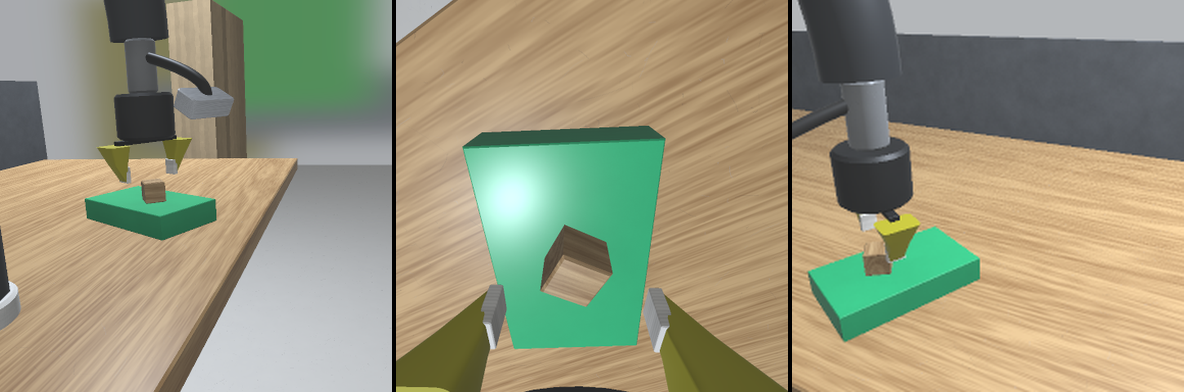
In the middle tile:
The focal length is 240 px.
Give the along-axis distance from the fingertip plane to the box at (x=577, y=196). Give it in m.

0.033 m along the approach axis.

